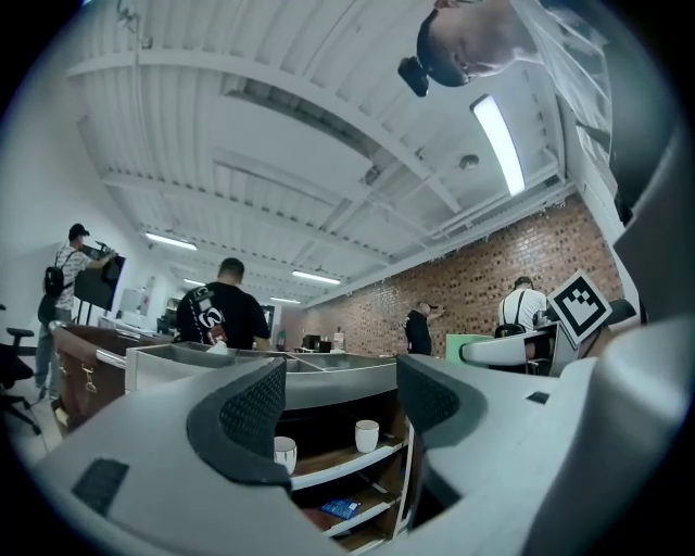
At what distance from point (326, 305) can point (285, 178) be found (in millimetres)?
4827

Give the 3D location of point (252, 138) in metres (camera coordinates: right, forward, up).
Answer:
(-0.803, 1.043, 1.183)

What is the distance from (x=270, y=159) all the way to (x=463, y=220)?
8.602 ft

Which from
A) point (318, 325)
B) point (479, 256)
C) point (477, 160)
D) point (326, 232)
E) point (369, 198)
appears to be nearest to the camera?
point (477, 160)

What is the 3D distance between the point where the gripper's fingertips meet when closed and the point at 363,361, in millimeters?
743

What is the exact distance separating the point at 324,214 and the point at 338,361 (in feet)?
7.347

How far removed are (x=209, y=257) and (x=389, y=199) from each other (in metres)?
4.649

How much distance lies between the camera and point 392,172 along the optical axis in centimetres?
174.1

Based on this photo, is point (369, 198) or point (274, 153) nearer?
point (274, 153)

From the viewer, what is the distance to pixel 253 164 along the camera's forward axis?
1318 millimetres

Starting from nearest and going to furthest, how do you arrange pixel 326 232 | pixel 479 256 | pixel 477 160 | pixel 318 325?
pixel 477 160
pixel 479 256
pixel 326 232
pixel 318 325

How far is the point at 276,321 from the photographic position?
515.1 centimetres

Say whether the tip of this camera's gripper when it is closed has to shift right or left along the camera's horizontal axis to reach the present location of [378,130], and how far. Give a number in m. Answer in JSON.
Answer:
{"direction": "right", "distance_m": 0.292}

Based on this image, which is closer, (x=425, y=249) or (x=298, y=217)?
(x=298, y=217)

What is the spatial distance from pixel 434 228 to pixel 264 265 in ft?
12.862

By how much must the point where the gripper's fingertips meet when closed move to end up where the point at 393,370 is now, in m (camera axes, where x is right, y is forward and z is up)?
(0.140, 0.347, -0.243)

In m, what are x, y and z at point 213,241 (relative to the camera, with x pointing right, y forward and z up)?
(-3.087, 3.162, 0.798)

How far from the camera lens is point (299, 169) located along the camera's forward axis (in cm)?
139.4

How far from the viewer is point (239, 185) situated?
1857 millimetres

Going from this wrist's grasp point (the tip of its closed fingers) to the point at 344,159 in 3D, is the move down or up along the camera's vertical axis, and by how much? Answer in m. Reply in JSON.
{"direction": "up", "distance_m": 1.120}

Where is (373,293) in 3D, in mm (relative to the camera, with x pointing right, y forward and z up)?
(678, 4054, -452)

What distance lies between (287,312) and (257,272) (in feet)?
5.699

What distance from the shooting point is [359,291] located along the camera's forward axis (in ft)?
14.865

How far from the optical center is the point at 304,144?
116.6 cm

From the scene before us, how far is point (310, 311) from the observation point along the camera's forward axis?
6257 millimetres

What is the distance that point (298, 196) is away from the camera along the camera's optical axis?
2138 mm

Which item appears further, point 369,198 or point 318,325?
point 318,325
